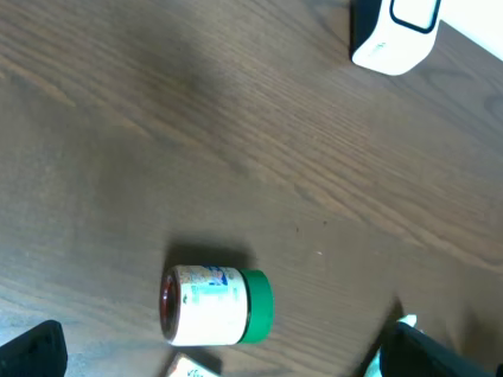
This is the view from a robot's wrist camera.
1. How much space is there between your fingertips and the jar? Answer in a sentence.
I estimate 8.5 inches.
